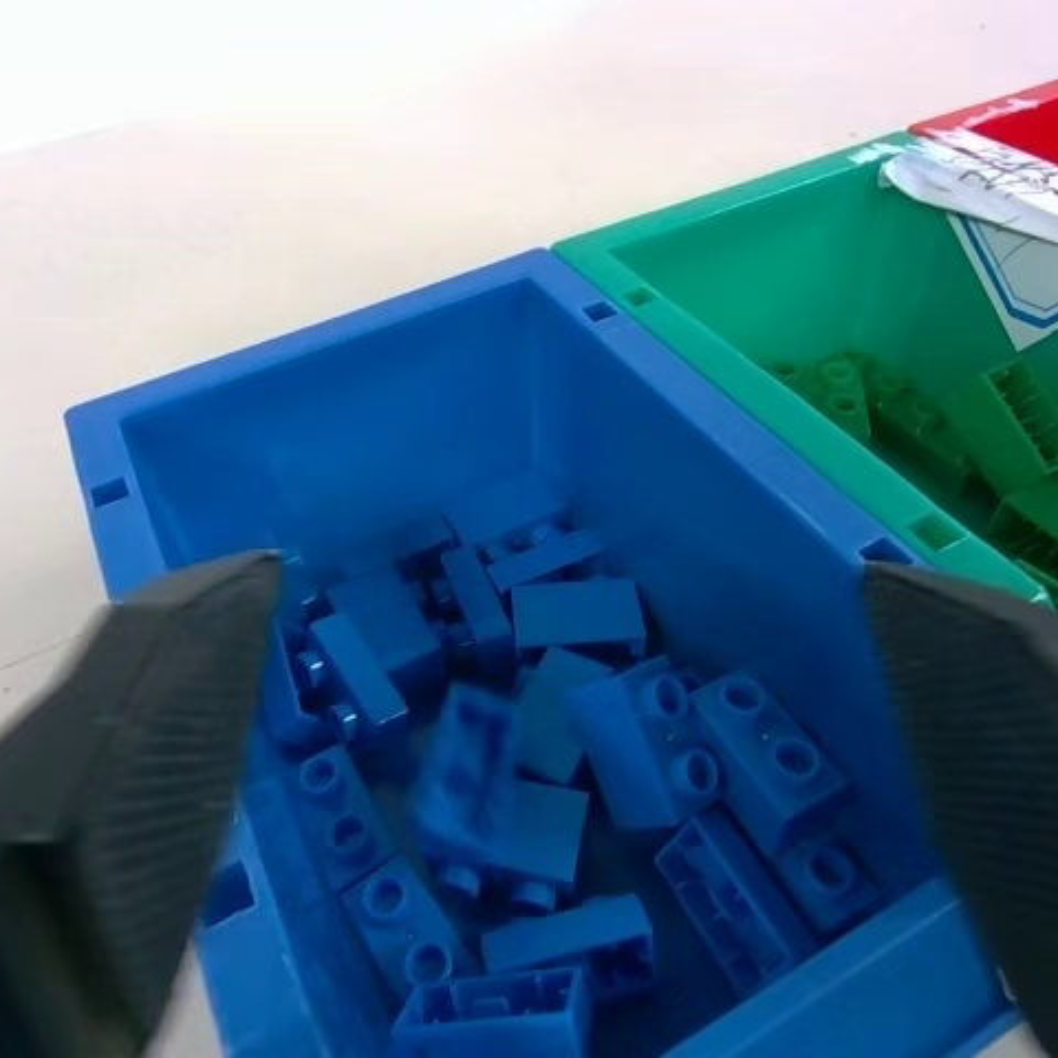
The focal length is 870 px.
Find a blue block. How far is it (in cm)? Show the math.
Location: (735, 904)
Edge pixels: (695, 924), (769, 876)
Size in pixels = √((769 − 695)² + (924 − 876)²) = 88 px
Physical size ≈ 1.8 cm
Distance from the camera = focal length × physical size ÷ size in pixels = 870 × 1.8 ÷ 88 = 17.8 cm
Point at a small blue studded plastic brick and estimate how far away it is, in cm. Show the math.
Location: (411, 937)
Edge pixels: (372, 955), (441, 911)
Size in pixels = √((441 − 372)² + (955 − 911)²) = 82 px
Physical size ≈ 1.5 cm
Distance from the camera = focal length × physical size ÷ size in pixels = 870 × 1.5 ÷ 82 = 15.9 cm
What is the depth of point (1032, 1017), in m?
0.071
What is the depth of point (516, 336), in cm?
22.7
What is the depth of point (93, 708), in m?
0.063
